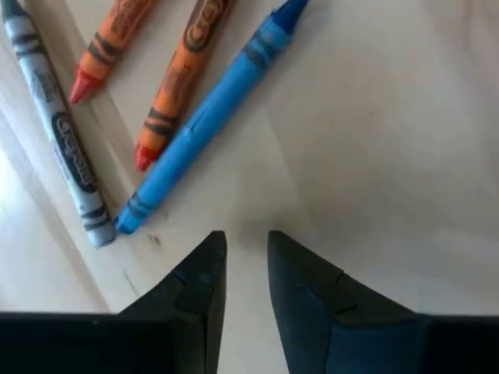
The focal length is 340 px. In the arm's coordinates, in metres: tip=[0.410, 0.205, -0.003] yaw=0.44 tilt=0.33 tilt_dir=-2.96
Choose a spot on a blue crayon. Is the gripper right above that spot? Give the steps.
Blue crayon: pixel (271, 39)
Going straight down, the gripper lands at: (252, 245)
Gap right in the image ≈ 0.005 m
Gap up in the image ≈ 0.062 m
Image right, in the arm's axes = (cos(yaw), sin(yaw)) = (cos(0.44), sin(0.44)) = (0.905, 0.426)
Image up, in the arm's axes = (-sin(yaw), cos(yaw)) = (-0.426, 0.905)
Move = gap right × image right + gap up × image up = 0.005 × (0.905, 0.426) + 0.062 × (-0.426, 0.905) = (-0.022, 0.058) m
Target = tip + move = (0.410, 0.205) + (-0.022, 0.058) = (0.388, 0.263) m
Distance to move = √((-0.022)² + 0.058²) = 0.062 m
Lined up (within 0.02 m)? 0.062 ≥ 0.02, so no
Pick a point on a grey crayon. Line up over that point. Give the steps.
Grey crayon: pixel (20, 26)
Going straight down, the gripper lands at: (252, 245)
Gap right in the image ≈ -0.074 m
Gap up in the image ≈ 0.070 m
Image right, in the arm's axes = (cos(yaw), sin(yaw)) = (cos(0.44), sin(0.44)) = (0.905, 0.426)
Image up, in the arm's axes = (-sin(yaw), cos(yaw)) = (-0.426, 0.905)
Move = gap right × image right + gap up × image up = -0.074 × (0.905, 0.426) + 0.070 × (-0.426, 0.905) = (-0.097, 0.032) m
Target = tip + move = (0.410, 0.205) + (-0.097, 0.032) = (0.313, 0.237) m
Distance to move = √((-0.097)² + 0.032²) = 0.102 m
Already lined up (within 0.02 m)? 0.102 ≥ 0.02, so no
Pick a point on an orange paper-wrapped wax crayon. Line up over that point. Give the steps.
Orange paper-wrapped wax crayon: pixel (192, 50)
Going straight down, the gripper lands at: (252, 245)
Gap right in the image ≈ -0.017 m
Gap up in the image ≈ 0.061 m
Image right, in the arm's axes = (cos(yaw), sin(yaw)) = (cos(0.44), sin(0.44)) = (0.905, 0.426)
Image up, in the arm's axes = (-sin(yaw), cos(yaw)) = (-0.426, 0.905)
Move = gap right × image right + gap up × image up = -0.017 × (0.905, 0.426) + 0.061 × (-0.426, 0.905) = (-0.041, 0.048) m
Target = tip + move = (0.410, 0.205) + (-0.041, 0.048) = (0.369, 0.253) m
Distance to move = √((-0.041)² + 0.048²) = 0.063 m
Already lined up (within 0.02 m)? 0.063 ≥ 0.02, so no
